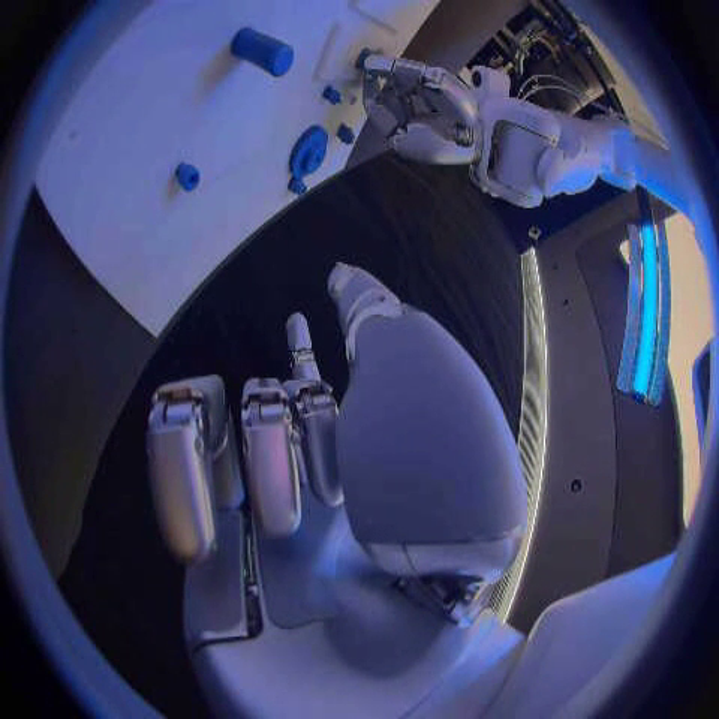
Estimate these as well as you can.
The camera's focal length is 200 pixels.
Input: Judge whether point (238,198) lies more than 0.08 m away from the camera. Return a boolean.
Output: True
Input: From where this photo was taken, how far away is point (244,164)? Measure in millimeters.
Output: 136 mm.
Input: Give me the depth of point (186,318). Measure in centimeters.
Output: 19.6 cm.
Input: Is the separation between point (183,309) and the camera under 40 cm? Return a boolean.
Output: True
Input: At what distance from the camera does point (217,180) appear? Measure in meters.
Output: 0.121 m.
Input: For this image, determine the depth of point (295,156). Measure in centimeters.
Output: 18.3 cm.
